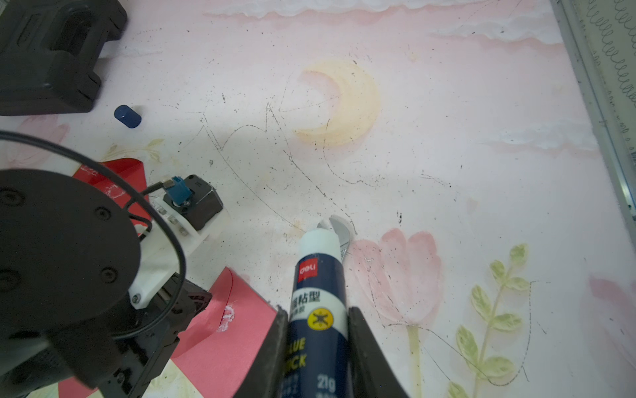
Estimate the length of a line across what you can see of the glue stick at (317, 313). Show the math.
Physical span ≈ 2.3 cm
Endpoints: (290, 312), (347, 315)
Span in the image = sqrt((347 - 290)^2 + (315 - 312)^2) = 57 px
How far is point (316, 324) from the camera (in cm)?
8.0
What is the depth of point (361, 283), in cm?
26.1
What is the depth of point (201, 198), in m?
0.181
